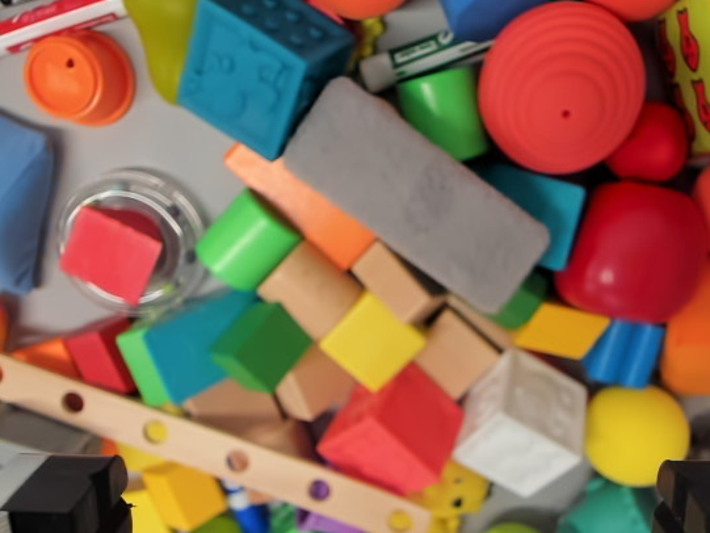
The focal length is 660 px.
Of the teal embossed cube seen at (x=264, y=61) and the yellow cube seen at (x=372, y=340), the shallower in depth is the teal embossed cube.
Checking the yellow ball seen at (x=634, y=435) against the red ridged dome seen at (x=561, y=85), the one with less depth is the red ridged dome.
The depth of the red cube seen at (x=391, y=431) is 36.2 cm.
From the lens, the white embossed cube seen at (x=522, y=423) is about 35.9 cm away.
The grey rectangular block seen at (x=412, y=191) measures 5.1 cm across.
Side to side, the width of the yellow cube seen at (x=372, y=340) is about 4.3 cm.
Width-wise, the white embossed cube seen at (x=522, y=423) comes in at 8.1 cm.
